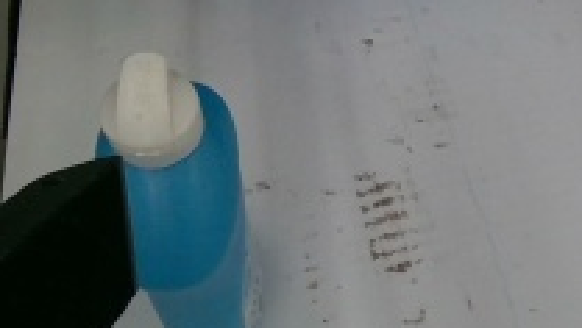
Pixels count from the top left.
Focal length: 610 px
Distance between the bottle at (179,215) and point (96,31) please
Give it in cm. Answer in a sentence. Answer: It comes to 30.1 cm.
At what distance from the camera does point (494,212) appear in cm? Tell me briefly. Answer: Estimated at 39.0 cm.
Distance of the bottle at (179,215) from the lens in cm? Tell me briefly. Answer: Around 21.7 cm.
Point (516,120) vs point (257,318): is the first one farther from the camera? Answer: Yep
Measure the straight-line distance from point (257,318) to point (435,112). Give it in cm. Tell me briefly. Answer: Just about 19.1 cm.
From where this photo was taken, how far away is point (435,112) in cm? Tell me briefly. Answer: Around 42.8 cm.
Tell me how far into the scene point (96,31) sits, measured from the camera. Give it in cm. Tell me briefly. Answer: Maybe 47.3 cm.
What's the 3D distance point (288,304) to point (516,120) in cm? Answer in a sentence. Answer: It comes to 20.8 cm.
